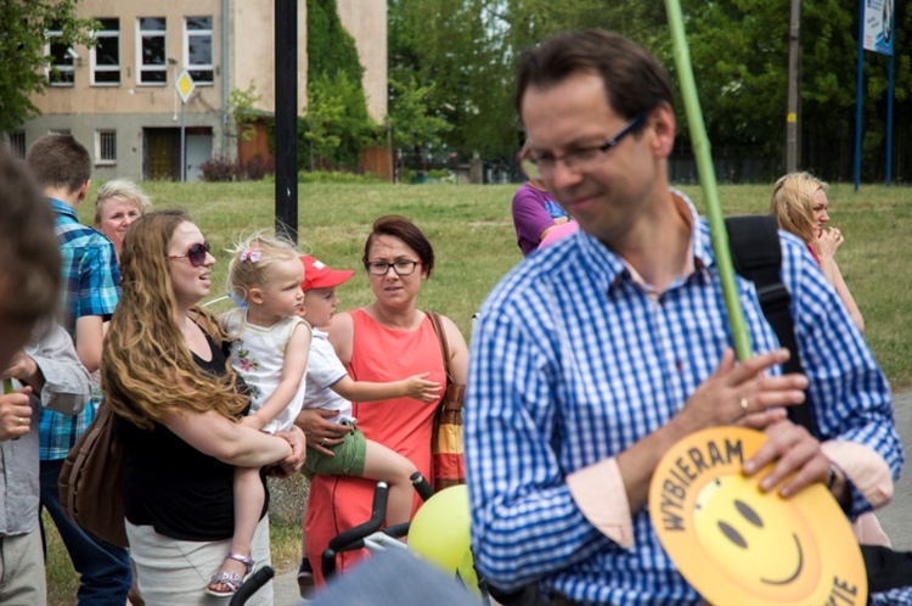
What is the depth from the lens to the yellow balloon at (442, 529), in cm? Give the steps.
Opposite edges: (450, 486), (450, 574)
Actual size across the view ≈ 27.3 cm
Size in pixels = 574 - 486 = 88 px
Focal length ≈ 1330 px
Depth = focal length × actual size / size in pixels = 1330 × 27.3 / 88 = 412.6 cm
